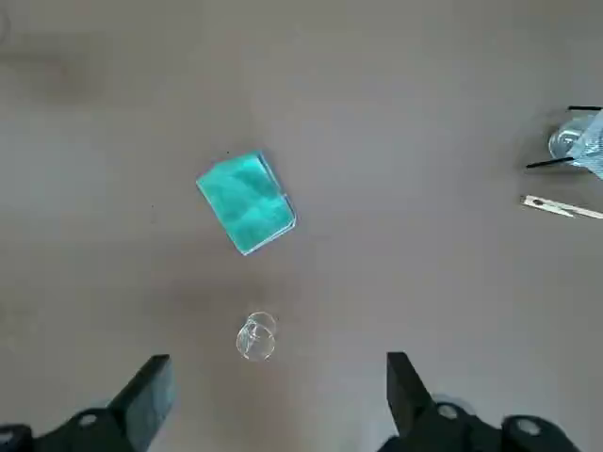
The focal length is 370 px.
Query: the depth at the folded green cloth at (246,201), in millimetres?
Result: 595 mm
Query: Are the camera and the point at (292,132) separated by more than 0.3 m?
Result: Yes
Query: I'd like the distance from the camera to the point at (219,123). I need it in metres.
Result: 0.60 m
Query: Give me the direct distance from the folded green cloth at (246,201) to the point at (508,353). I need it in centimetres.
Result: 53 cm
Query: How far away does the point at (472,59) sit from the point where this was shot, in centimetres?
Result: 59 cm
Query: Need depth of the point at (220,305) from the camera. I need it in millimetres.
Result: 629 mm
